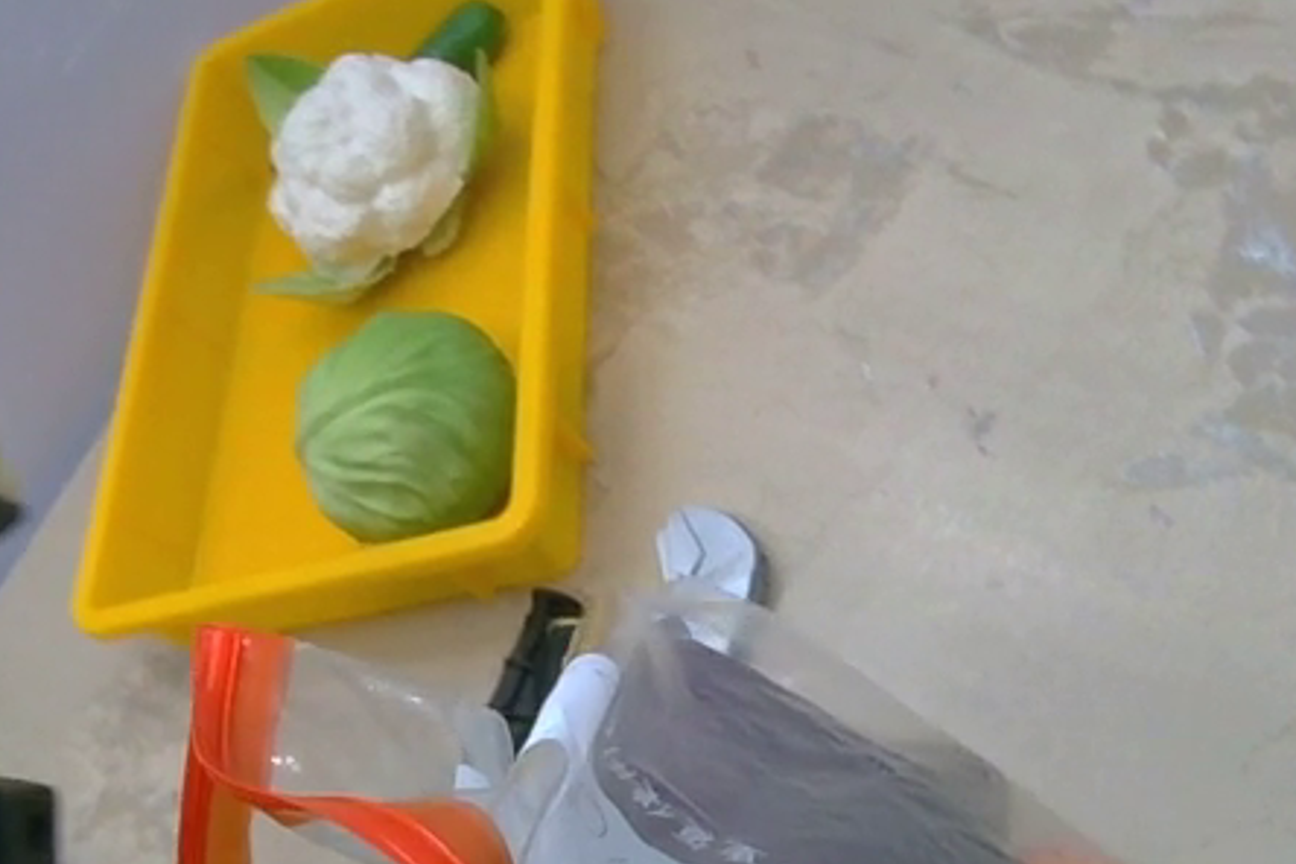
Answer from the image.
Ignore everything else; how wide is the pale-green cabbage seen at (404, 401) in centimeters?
8.8 centimeters.
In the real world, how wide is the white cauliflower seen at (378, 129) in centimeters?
9.3 centimeters.
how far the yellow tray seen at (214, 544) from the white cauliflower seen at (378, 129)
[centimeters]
21.9 centimeters.
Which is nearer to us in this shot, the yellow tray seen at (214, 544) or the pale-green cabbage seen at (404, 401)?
The pale-green cabbage.
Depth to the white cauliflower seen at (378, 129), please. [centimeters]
58.9 centimeters.
